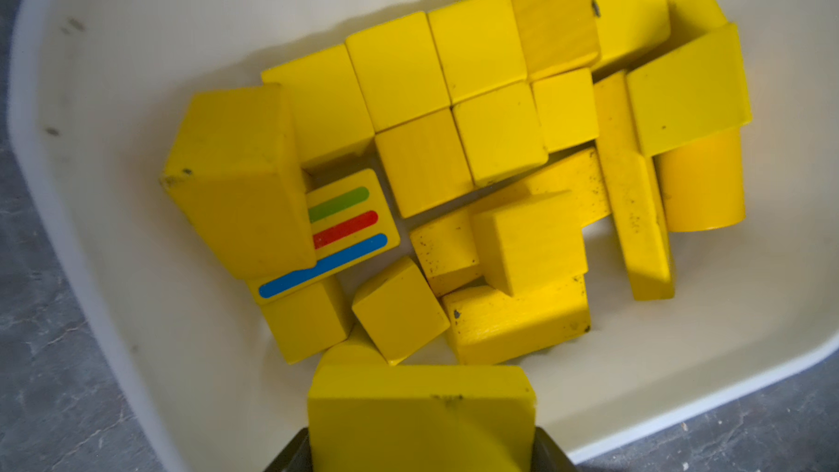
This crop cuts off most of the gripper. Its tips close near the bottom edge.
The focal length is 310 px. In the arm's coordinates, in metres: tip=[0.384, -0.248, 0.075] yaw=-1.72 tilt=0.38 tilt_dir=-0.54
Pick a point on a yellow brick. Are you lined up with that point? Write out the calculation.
Yellow brick: pixel (418, 429)
Going straight down, the gripper lands at: (418, 446)
Error right in the picture ~ -0.001 m
Error up in the picture ~ 0.012 m
Picture right, in the arm's axes = (cos(yaw), sin(yaw)) = (cos(-1.72), sin(-1.72)) = (-0.149, -0.989)
Picture up, in the arm's axes = (-sin(yaw), cos(yaw)) = (0.989, -0.149)
Move = error right * picture right + error up * picture up = -0.001 * (-0.149, -0.989) + 0.012 * (0.989, -0.149) = (0.012, -0.001) m
Target = tip + move = (0.384, -0.248) + (0.012, -0.001) = (0.396, -0.249) m
Distance to move = sqrt(0.012**2 + (-0.001)**2) = 0.012 m
Lined up (within 0.02 m)? 0.012 < 0.02, so yes
